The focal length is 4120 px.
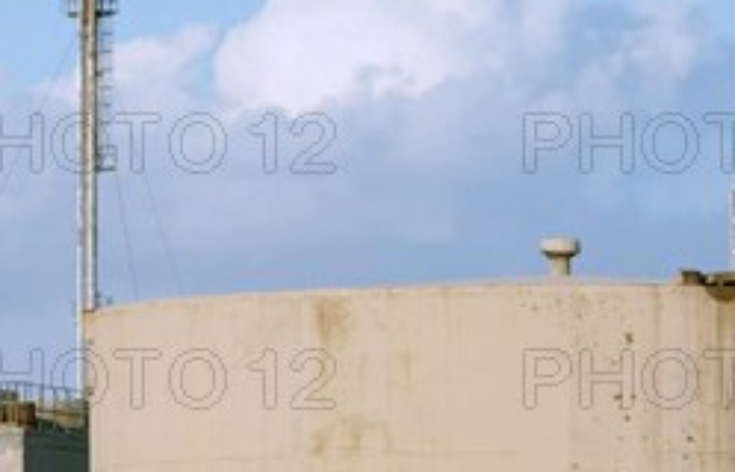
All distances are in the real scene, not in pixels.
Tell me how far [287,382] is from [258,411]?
37 cm

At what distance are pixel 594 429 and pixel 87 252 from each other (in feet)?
119

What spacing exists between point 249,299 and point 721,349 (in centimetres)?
402

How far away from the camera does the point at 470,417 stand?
33.3 meters

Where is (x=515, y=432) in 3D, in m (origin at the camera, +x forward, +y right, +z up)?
(33.20, 1.18, -1.58)

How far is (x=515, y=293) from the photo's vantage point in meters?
33.4

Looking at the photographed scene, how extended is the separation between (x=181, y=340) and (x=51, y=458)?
25.3 metres

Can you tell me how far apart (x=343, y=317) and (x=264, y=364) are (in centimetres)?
90

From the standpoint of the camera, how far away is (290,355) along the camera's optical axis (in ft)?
112

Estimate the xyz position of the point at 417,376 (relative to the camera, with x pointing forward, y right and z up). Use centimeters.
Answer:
(3348, 41, -114)

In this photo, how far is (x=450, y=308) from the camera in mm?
33457

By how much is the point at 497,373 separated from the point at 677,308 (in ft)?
5.08

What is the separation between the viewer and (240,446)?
3431 centimetres

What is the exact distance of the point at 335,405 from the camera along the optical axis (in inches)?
1331

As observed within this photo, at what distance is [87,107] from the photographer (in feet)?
229

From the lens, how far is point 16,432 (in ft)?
195

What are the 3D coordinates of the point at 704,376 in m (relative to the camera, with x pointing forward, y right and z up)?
(33.28, 2.70, -1.13)

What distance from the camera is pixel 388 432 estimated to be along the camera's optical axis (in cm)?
3354
